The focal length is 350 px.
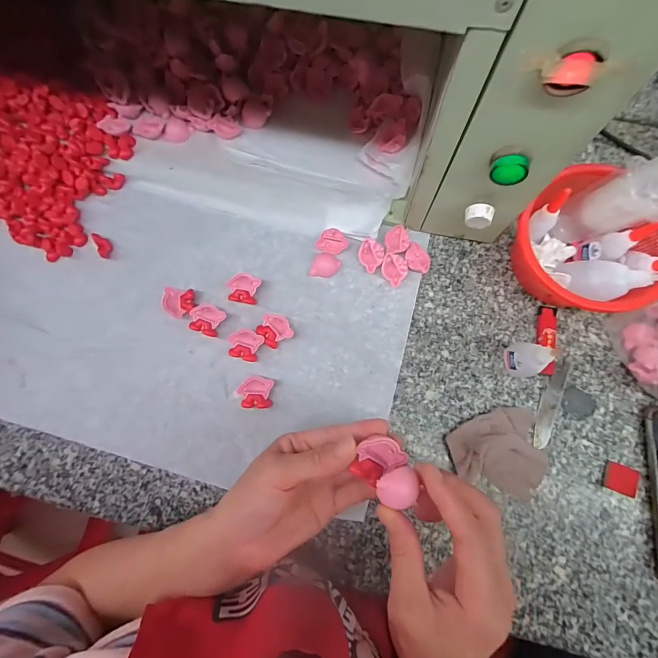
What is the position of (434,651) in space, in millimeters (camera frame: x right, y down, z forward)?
(58, 178, 193)

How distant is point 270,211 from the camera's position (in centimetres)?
42.5

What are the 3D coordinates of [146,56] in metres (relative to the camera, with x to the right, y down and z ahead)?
(-0.219, -0.327, 0.419)

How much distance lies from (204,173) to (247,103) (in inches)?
3.88

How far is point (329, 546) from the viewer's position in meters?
0.35

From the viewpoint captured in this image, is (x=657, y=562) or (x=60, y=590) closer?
(x=60, y=590)

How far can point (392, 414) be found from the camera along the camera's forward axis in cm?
37.8

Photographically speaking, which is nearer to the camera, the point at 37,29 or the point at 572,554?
the point at 572,554

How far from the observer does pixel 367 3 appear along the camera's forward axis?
0.593 ft

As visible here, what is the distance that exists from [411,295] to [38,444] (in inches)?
17.38

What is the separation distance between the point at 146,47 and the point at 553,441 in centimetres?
64.5

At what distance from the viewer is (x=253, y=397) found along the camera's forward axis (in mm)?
369

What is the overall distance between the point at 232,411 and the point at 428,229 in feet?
0.99

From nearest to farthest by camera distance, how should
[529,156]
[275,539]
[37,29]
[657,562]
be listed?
[275,539]
[529,156]
[657,562]
[37,29]

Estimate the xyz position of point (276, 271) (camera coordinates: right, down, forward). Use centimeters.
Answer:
(-6.2, -6.8, 41.4)

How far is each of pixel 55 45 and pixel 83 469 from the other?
1.659 ft

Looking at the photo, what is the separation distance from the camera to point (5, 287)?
0.41m

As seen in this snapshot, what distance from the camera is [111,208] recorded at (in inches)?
17.10

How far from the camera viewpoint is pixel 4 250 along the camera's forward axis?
0.41 metres

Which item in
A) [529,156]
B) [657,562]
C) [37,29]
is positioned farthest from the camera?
[37,29]

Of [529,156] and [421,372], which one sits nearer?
[529,156]

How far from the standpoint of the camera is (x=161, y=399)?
38.5cm

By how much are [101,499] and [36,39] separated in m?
0.54
